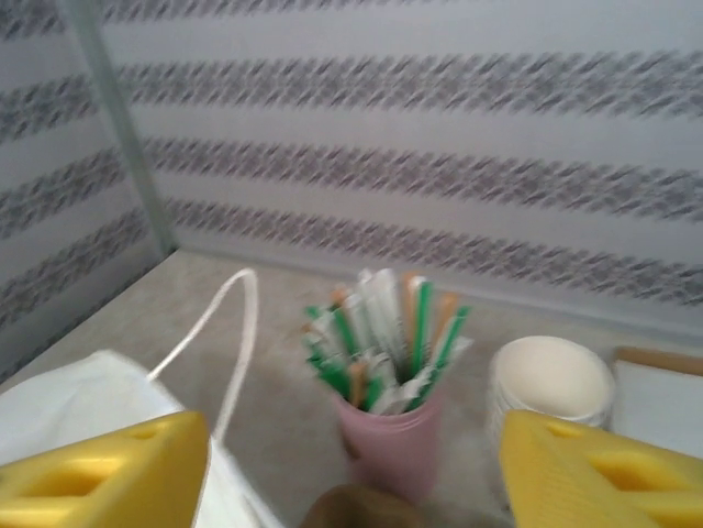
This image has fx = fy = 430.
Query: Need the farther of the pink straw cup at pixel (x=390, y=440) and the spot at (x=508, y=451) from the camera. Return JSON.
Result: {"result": "pink straw cup at pixel (x=390, y=440)"}
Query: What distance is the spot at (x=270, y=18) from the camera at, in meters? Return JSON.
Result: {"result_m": 0.639}
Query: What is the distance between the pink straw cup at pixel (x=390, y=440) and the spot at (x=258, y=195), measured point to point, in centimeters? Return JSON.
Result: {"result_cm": 57.3}
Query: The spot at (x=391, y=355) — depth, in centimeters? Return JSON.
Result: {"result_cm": 41.6}
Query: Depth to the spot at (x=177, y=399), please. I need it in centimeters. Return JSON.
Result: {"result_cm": 60.5}
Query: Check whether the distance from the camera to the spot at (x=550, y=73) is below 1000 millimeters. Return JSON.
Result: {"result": true}
